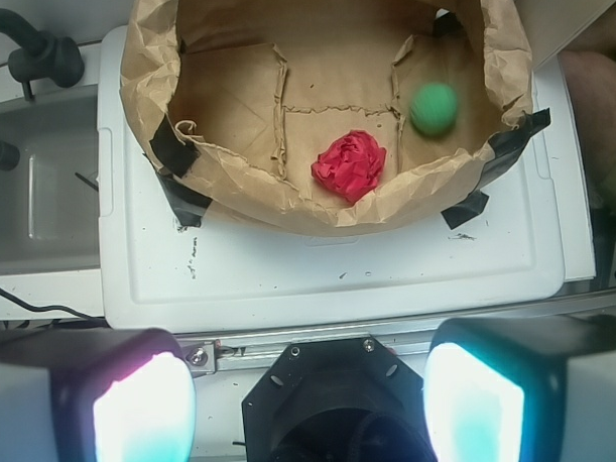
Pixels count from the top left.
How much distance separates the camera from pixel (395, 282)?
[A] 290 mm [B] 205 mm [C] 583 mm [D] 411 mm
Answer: [A]
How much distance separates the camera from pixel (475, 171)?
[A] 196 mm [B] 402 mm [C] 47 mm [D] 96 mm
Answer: [A]
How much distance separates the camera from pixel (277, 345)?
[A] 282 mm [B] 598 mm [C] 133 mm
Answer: [A]
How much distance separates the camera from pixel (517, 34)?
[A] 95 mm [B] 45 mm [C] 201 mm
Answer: [C]
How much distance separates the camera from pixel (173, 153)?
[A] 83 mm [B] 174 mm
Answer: [B]
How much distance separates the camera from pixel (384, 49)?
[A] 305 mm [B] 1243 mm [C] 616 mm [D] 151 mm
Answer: [A]
